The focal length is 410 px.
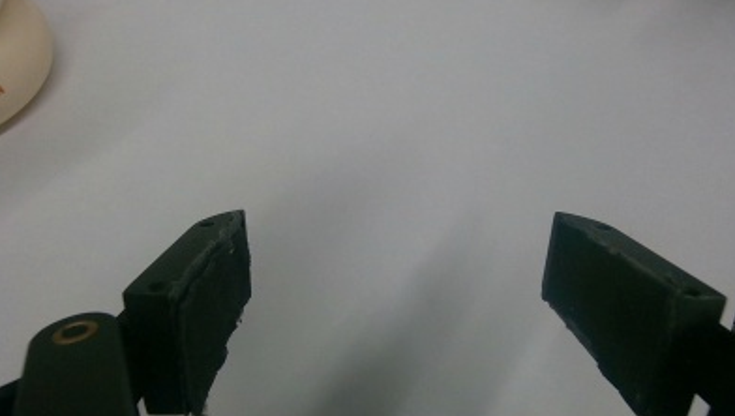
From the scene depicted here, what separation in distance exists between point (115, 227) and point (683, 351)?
18.0 centimetres

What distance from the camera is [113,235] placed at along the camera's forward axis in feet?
0.522

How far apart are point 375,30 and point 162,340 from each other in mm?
213

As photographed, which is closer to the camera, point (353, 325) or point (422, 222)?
point (353, 325)

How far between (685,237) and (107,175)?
255 millimetres

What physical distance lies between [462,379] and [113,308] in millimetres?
128

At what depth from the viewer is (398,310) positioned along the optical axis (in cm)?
15.4

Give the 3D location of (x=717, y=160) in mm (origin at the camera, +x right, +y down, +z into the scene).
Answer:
(177, -24, 207)

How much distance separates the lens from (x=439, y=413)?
0.451ft

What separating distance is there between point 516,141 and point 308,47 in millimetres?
121

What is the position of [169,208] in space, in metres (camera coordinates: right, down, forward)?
(-0.082, 0.000, 0.167)

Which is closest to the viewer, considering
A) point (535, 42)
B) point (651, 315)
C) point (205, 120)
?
point (651, 315)

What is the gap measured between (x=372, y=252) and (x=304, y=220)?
0.031m

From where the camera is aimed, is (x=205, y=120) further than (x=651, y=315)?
Yes

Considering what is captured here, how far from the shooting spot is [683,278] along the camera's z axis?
0.068m

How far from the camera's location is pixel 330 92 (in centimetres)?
20.7

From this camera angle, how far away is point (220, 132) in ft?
0.620

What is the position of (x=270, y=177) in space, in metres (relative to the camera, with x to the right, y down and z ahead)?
(-0.043, -0.014, 0.179)

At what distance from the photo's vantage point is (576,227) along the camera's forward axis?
0.283 feet

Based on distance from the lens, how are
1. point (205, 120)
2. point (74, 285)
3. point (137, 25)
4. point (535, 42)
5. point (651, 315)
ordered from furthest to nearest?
point (535, 42), point (137, 25), point (205, 120), point (74, 285), point (651, 315)

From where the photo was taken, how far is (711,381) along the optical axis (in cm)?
6.4

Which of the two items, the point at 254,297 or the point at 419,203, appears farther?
the point at 419,203

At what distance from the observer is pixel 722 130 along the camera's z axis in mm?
218
